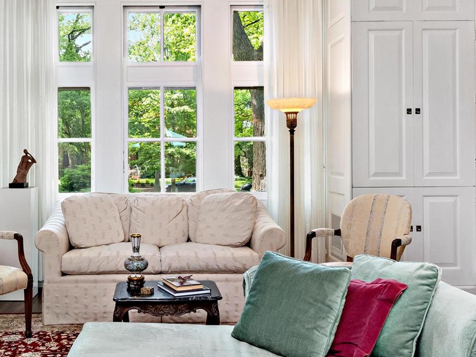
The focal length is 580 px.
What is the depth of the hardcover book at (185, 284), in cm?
347.2
